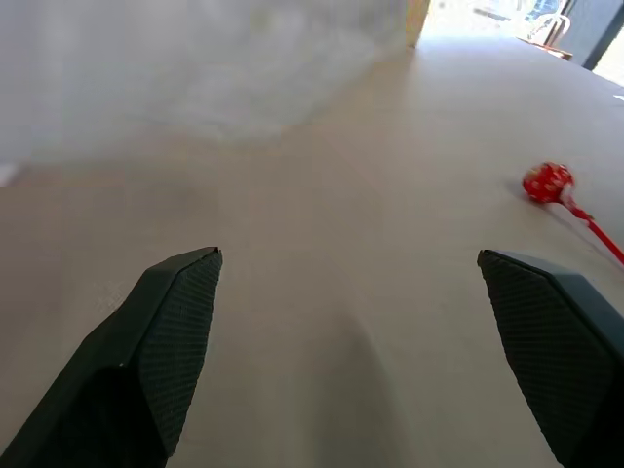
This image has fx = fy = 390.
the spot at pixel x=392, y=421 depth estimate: 10.6 cm
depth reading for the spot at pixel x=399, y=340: 12.7 cm
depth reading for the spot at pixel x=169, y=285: 7.3 cm
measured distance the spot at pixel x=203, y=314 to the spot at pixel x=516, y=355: 7.0 cm
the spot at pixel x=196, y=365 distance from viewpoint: 8.0 cm
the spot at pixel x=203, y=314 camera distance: 8.6 cm
